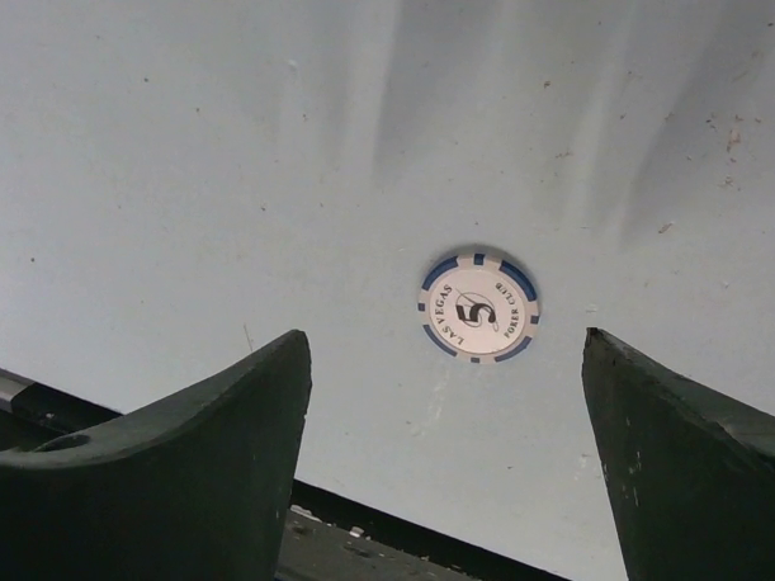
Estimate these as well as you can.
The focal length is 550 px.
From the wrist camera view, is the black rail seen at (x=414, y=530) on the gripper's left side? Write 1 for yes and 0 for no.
1
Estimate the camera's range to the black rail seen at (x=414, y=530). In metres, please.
0.24 m
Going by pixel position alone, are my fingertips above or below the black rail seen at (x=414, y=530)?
above
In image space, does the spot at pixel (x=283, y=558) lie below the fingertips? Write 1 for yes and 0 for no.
1
